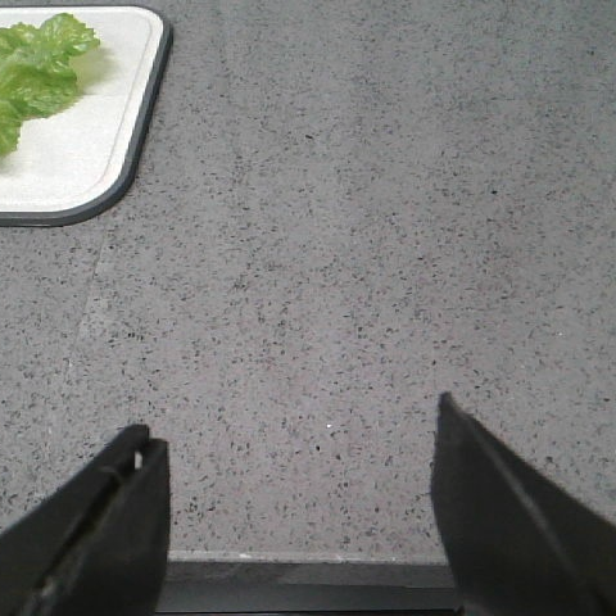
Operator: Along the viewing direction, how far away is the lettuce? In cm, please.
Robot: Relative to the camera, the lettuce sits at a depth of 44.6 cm.
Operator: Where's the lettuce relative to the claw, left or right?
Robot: Compared with the jaws, the lettuce is off to the left.
